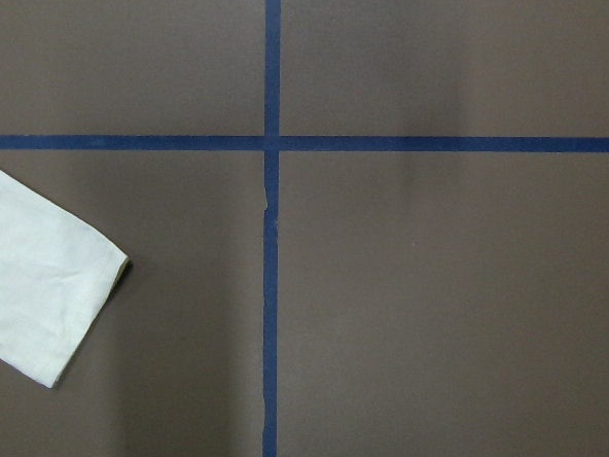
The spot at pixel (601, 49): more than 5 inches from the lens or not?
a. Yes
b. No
a. Yes
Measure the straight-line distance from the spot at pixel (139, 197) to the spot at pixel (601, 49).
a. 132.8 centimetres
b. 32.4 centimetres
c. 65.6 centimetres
b. 32.4 centimetres
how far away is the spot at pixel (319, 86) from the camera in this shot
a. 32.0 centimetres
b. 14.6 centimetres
a. 32.0 centimetres
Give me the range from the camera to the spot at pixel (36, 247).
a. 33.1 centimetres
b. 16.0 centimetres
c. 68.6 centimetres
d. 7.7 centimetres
a. 33.1 centimetres
